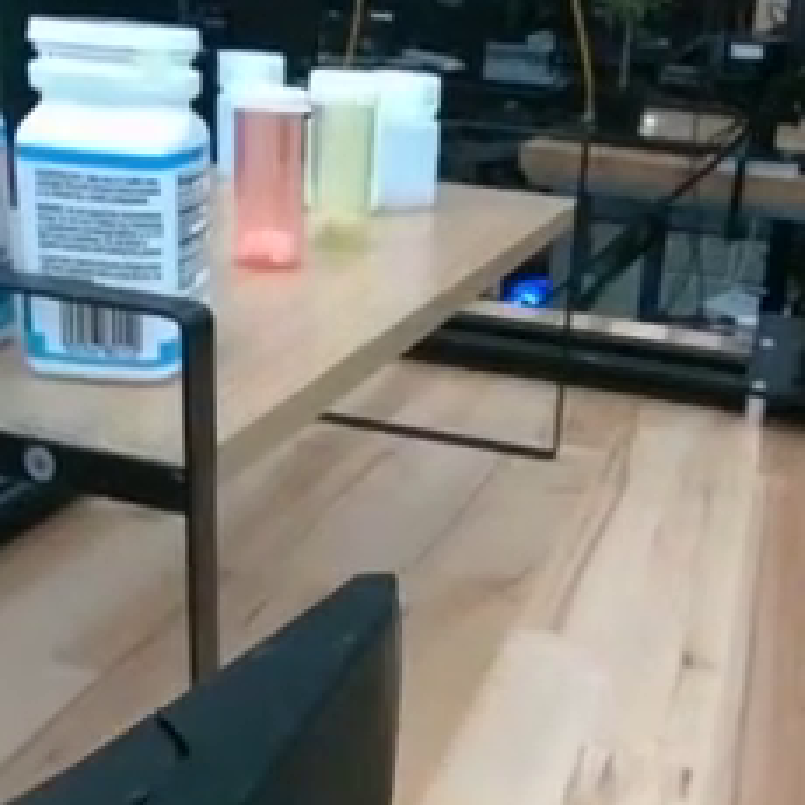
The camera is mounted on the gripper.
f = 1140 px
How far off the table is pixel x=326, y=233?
15.1 centimetres
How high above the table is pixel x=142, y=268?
18.0 centimetres
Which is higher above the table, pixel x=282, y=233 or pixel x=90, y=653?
pixel x=282, y=233
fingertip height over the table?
19.3 centimetres
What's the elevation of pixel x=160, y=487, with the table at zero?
14.5 centimetres
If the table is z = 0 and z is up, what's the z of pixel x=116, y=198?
19.6 centimetres
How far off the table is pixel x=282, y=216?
16.6 centimetres
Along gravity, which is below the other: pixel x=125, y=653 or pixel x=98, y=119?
pixel x=125, y=653
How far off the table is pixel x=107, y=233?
18.8 centimetres
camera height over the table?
24.9 centimetres
